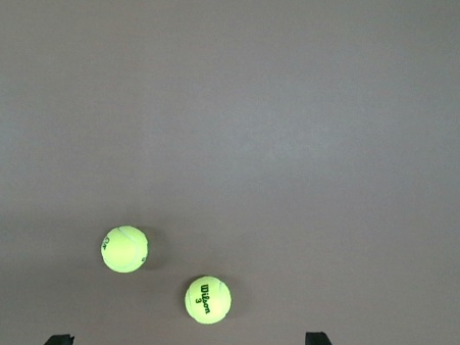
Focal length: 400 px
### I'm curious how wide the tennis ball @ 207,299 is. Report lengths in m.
Roughly 0.067m

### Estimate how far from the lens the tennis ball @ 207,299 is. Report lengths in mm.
Roughly 562mm

